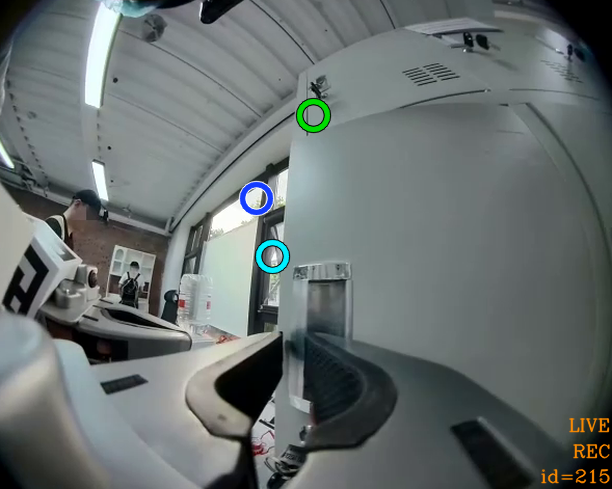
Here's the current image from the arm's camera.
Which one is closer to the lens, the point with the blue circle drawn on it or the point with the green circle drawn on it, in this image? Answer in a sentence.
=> It looks like the point with the green circle drawn on it is nearer.
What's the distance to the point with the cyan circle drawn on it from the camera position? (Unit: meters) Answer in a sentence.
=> It's 1.35 m away.
